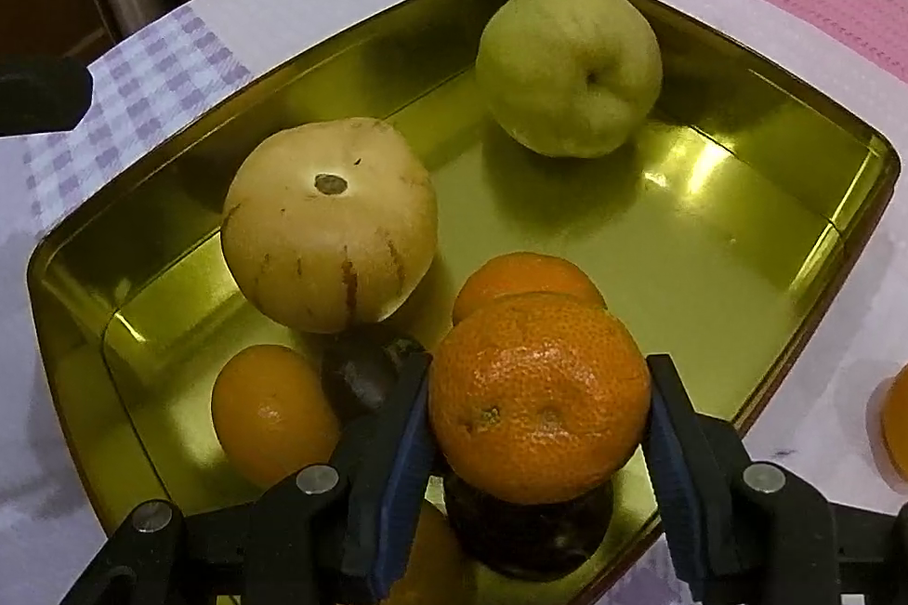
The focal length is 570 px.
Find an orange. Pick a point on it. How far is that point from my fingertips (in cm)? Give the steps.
Where the fingertips would meet: at (541, 381), depth ≈ 12.9 cm
Orange: at (538, 387), depth ≈ 9.4 cm
Ahead = object depth - fingertip depth = 9.4 - 12.9 = -3.5 cm
Right of the fingertips ≈ -0.1 cm
Down from the fingertips ≈ -0.9 cm
Straight-line distance = sqrt(ahead^2 + right^2 + down^2) = sqrt((-3.5)^2 + (-0.1)^2 + (-0.9)^2) = 3.6 cm
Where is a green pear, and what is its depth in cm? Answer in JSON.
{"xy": [569, 56], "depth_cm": 18.0}
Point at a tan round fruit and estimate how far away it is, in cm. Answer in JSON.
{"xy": [332, 207], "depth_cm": 14.2}
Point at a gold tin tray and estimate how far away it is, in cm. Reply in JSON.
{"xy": [718, 232], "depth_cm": 19.6}
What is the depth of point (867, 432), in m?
0.150
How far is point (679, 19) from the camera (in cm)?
19.6
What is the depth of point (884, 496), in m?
0.137
